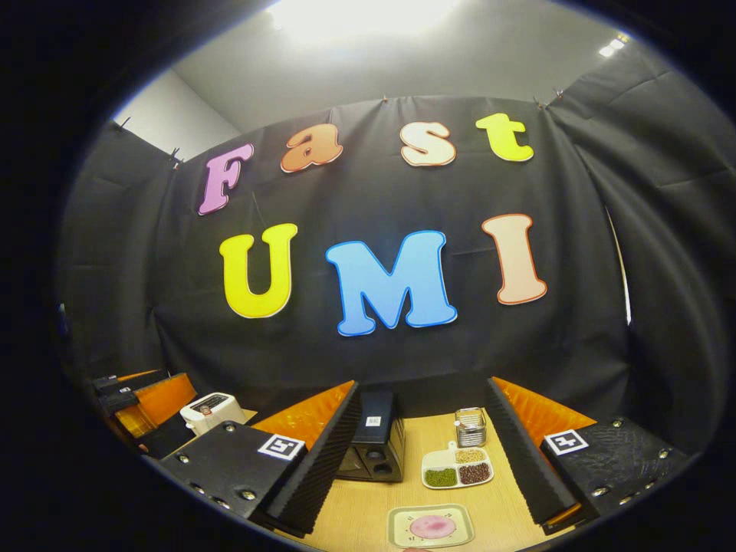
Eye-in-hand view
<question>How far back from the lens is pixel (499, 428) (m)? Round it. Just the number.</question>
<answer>0.09</answer>
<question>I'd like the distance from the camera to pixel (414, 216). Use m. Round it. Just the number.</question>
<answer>0.72</answer>
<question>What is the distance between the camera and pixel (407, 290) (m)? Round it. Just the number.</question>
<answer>0.70</answer>
